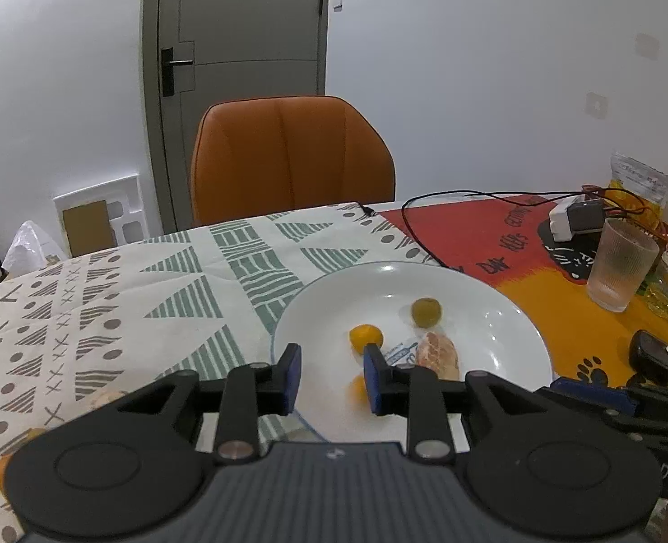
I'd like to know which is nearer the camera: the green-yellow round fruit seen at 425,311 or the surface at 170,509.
The surface at 170,509.
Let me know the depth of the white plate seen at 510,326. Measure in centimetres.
24.9 centimetres.
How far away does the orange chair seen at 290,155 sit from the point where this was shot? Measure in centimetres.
72.2 centimetres.
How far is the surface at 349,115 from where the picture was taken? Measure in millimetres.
739 millimetres.
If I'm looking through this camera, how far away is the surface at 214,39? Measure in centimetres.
117.6 centimetres.
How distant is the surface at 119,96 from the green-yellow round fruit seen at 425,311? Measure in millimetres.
1546 millimetres.
